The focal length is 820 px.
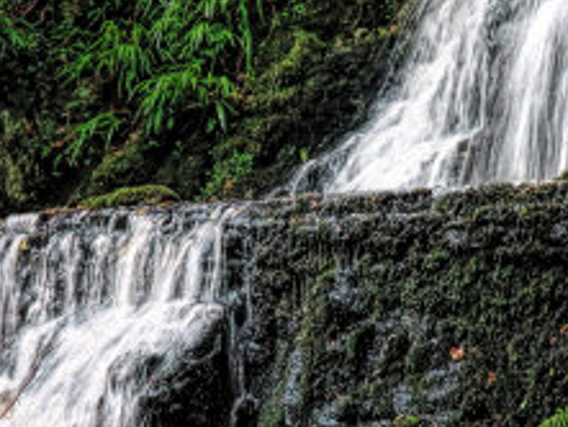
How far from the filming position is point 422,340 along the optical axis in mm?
5178

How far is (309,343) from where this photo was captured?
5756mm

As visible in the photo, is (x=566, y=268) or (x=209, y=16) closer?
(x=566, y=268)

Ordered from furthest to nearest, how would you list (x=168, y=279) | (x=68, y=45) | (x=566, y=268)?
1. (x=68, y=45)
2. (x=168, y=279)
3. (x=566, y=268)

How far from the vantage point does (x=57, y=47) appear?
13.4 m

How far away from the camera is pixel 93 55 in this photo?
13.1 m

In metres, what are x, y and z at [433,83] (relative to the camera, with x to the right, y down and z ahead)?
(1.87, -1.61, 10.06)

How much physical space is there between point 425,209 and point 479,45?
5021mm

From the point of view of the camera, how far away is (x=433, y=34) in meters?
10.6

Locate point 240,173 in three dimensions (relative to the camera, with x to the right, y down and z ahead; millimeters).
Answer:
(-539, -535, 11278)

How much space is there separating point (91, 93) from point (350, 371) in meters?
8.62

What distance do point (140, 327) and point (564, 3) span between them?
5.91 meters

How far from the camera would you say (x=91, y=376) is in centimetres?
675

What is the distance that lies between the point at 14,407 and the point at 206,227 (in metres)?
2.14

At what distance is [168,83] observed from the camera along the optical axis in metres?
12.0

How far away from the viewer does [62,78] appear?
13188 millimetres

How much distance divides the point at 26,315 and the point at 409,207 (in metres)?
4.32

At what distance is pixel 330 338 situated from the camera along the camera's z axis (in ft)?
18.5

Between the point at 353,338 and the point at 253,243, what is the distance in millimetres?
1325

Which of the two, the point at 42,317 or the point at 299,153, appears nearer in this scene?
the point at 42,317

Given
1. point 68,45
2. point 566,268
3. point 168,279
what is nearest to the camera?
point 566,268

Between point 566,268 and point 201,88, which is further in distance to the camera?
point 201,88

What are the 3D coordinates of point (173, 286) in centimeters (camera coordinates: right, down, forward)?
(-88, 60, 701)
